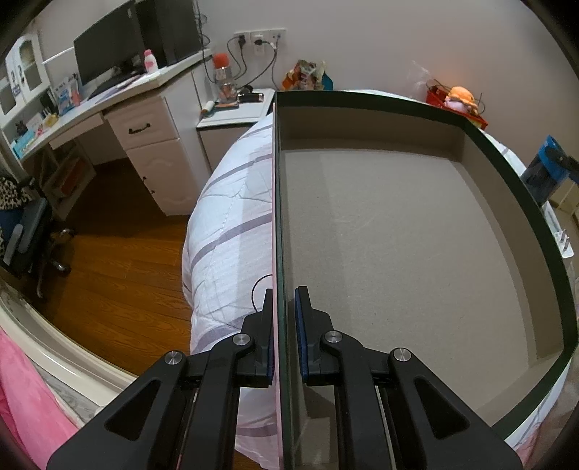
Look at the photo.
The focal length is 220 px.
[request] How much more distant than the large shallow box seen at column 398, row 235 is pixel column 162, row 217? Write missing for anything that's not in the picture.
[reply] 0.935 metres.
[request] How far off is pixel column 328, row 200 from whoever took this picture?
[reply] 0.171 metres.
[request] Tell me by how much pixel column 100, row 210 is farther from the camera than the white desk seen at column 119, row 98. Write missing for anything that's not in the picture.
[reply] 0.662 metres.
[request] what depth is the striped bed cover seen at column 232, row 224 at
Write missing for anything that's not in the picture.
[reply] 0.161 metres.
